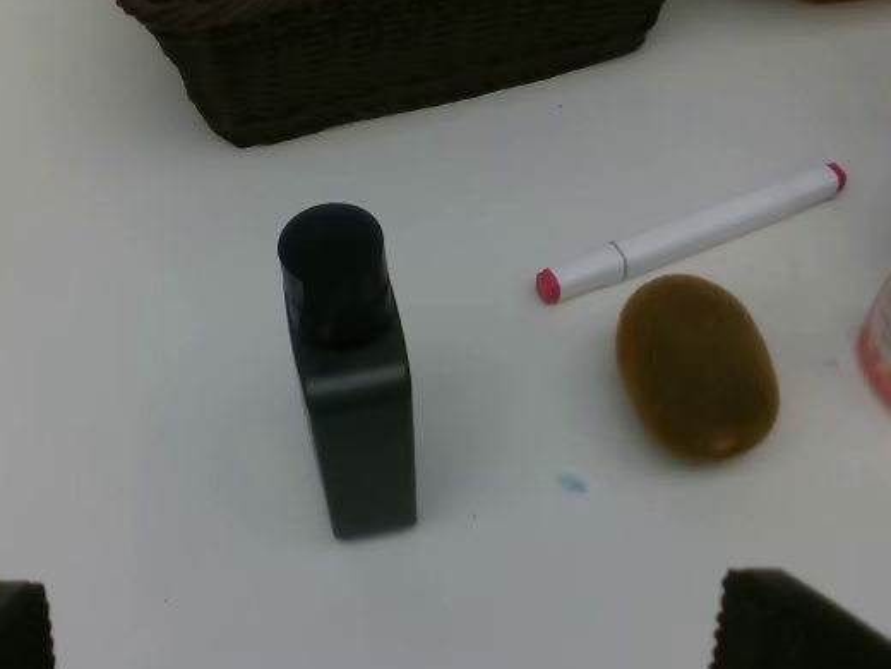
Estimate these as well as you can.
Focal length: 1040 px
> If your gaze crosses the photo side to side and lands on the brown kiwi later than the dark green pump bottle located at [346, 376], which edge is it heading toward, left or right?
right
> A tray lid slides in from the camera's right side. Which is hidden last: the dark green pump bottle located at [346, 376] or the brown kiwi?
the dark green pump bottle
